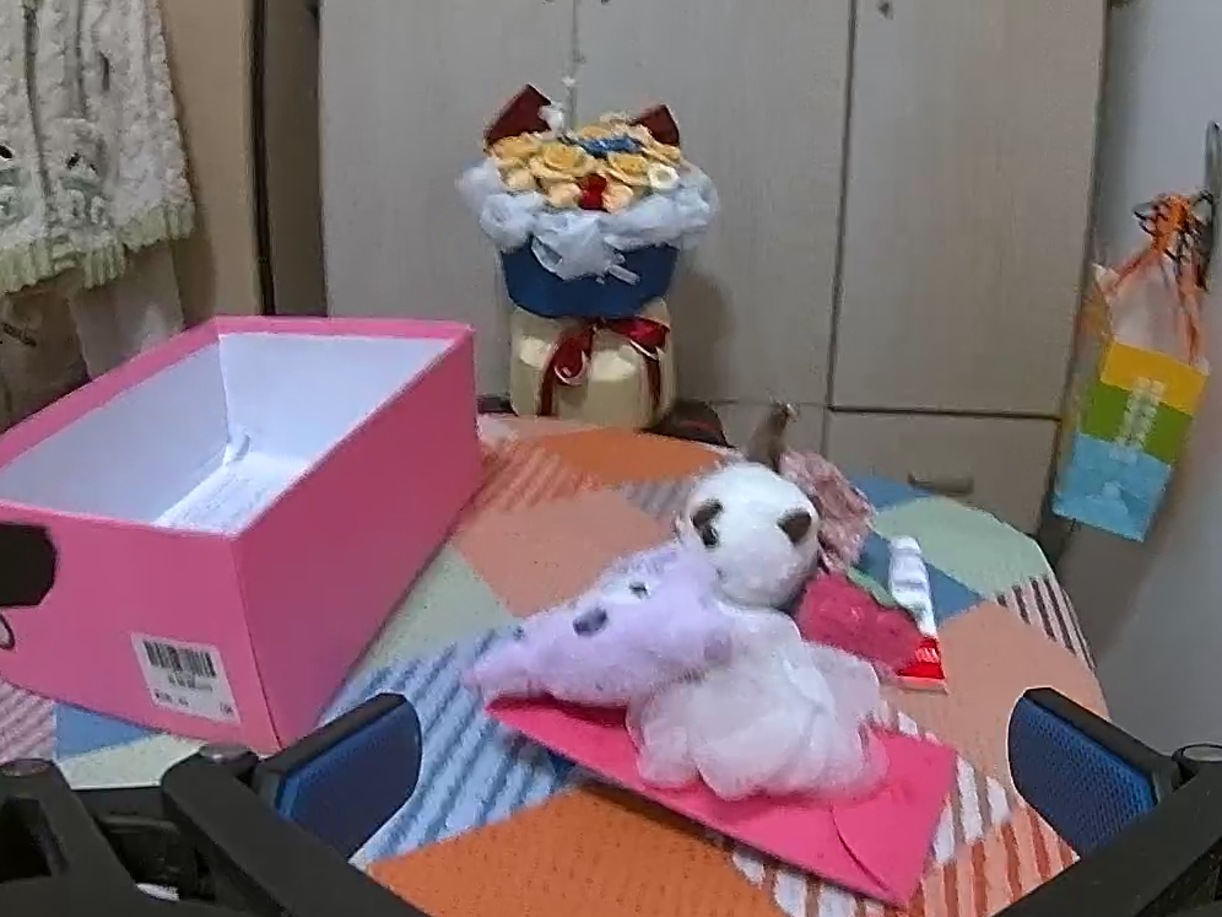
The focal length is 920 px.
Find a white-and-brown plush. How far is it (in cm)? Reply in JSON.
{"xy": [750, 524], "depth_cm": 45.2}
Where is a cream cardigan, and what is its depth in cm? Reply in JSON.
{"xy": [14, 70], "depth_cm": 81.8}
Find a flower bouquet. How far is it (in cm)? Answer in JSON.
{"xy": [590, 230], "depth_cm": 89.0}
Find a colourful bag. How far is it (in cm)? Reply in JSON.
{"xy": [1130, 426], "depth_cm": 82.0}
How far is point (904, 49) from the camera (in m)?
1.07
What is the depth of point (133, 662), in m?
0.34
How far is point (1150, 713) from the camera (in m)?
0.92
